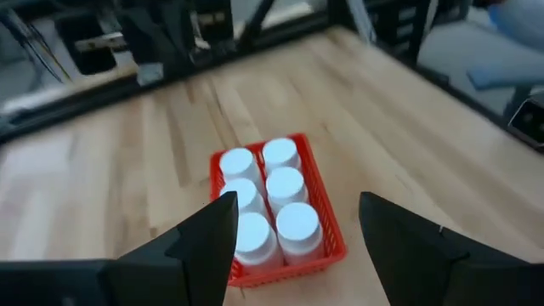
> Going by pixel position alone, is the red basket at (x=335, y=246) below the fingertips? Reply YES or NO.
YES
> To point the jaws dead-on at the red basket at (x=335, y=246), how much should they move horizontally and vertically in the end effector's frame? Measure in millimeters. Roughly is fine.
Right by 42 mm and down by 100 mm
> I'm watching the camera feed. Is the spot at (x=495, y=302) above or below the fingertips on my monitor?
Below
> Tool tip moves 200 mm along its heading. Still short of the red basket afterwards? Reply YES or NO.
NO
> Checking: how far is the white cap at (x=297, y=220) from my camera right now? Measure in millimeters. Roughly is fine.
229 mm
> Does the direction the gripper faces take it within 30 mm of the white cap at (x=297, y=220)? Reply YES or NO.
NO
